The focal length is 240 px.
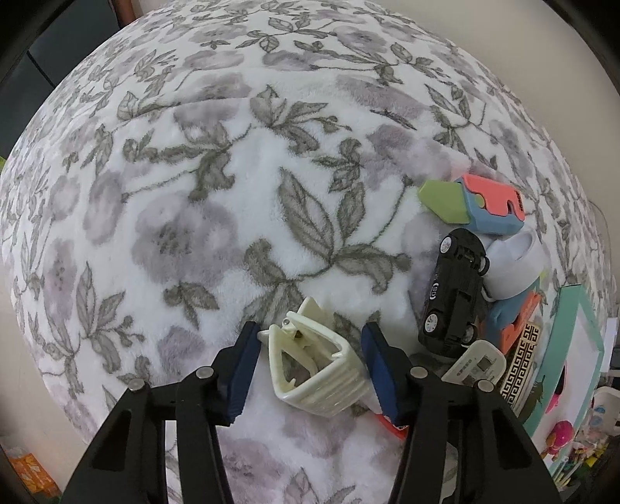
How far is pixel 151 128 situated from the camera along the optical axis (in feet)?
0.447

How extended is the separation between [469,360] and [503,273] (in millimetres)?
58

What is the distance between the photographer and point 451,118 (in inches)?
6.08

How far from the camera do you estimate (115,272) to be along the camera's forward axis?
12.0cm

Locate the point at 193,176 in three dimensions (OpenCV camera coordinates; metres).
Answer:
(-0.075, -0.058, 0.133)

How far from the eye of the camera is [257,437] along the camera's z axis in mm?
114

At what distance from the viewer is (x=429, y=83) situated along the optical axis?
0.547ft

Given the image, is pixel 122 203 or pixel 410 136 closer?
pixel 122 203

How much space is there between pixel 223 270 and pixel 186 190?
5.9 centimetres

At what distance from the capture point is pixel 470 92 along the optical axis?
17.2 cm

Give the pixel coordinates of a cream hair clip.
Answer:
(314, 368)

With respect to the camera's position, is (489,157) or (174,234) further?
(489,157)

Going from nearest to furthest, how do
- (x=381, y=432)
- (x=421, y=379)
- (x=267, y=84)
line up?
(x=421, y=379) < (x=381, y=432) < (x=267, y=84)

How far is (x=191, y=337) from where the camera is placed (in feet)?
0.393

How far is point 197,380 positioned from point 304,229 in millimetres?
96

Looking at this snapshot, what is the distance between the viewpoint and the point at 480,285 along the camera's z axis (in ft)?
0.384

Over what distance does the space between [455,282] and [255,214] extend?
0.120m

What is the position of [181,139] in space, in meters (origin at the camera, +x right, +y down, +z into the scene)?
(-0.092, -0.092, 0.136)
